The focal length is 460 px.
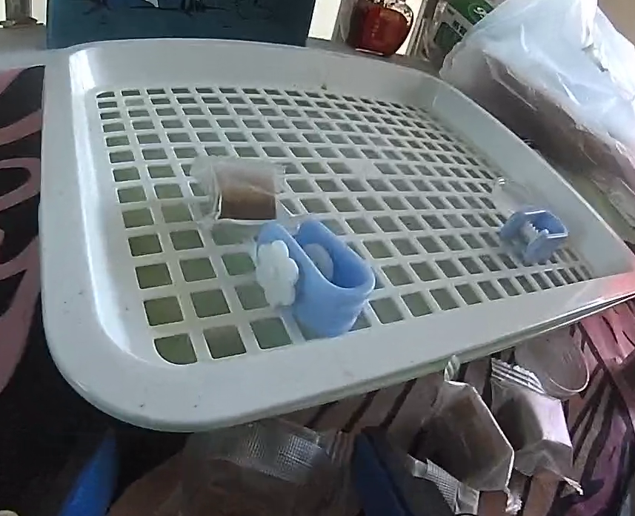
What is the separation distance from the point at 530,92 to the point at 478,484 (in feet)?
1.43

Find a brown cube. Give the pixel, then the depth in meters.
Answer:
[241,189], 0.164 meters

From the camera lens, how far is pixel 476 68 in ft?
1.48

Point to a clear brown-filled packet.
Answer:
(253,471)

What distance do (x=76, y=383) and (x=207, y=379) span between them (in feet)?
0.10

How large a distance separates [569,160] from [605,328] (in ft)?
0.84

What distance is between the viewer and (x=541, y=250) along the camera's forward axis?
0.749 ft

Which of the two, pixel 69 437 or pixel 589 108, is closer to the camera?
pixel 69 437

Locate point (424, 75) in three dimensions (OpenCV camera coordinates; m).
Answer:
(0.098, -0.158, 0.369)

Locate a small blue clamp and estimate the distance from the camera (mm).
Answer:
[534,233], 227 mm

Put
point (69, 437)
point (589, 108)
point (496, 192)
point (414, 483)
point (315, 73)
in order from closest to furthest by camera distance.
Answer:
point (414, 483), point (69, 437), point (496, 192), point (315, 73), point (589, 108)

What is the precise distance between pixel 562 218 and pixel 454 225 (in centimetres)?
11.4

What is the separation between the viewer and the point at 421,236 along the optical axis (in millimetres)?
215

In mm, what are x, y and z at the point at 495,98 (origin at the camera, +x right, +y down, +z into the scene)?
(198, -174, 450)

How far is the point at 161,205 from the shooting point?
176 mm

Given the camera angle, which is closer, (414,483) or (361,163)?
(414,483)

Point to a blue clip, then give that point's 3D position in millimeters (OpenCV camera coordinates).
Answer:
(319,278), at (1, 6, 139)

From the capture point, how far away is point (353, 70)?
1.107 feet

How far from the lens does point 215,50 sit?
10.99 inches

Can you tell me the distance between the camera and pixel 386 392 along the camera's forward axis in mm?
155

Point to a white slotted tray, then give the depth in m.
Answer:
(112, 337), 0.098 m

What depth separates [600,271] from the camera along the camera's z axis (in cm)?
25.9
